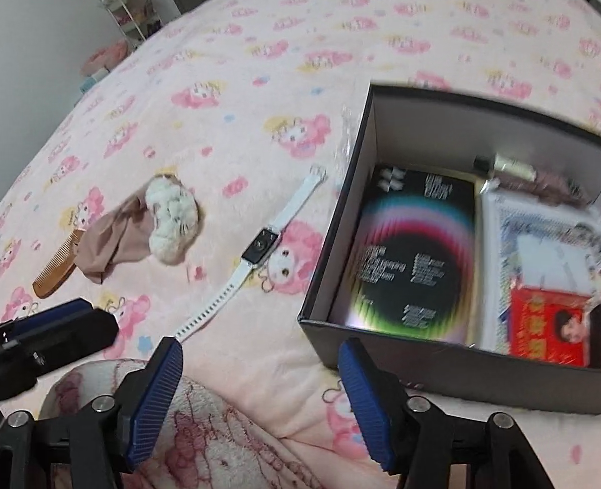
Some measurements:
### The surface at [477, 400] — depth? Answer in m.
Around 0.187 m

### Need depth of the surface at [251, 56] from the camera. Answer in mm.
Around 560 mm

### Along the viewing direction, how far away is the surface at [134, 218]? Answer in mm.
Around 346 mm

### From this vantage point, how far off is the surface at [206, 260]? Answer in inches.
Around 12.5 in

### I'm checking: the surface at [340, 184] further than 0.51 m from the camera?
No

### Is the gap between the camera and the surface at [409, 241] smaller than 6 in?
No

